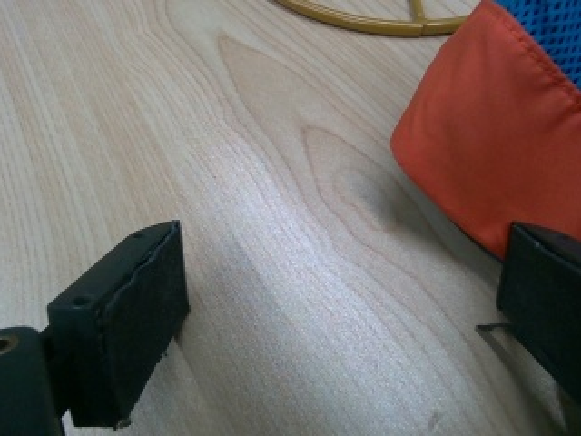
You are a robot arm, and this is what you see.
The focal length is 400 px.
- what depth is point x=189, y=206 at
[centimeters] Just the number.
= 11.6
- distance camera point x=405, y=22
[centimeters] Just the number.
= 14.7
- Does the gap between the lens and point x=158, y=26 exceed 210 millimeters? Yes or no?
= No
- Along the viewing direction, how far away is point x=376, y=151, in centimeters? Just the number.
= 12.3
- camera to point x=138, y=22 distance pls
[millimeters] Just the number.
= 159
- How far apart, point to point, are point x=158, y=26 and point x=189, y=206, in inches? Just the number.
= 3.4
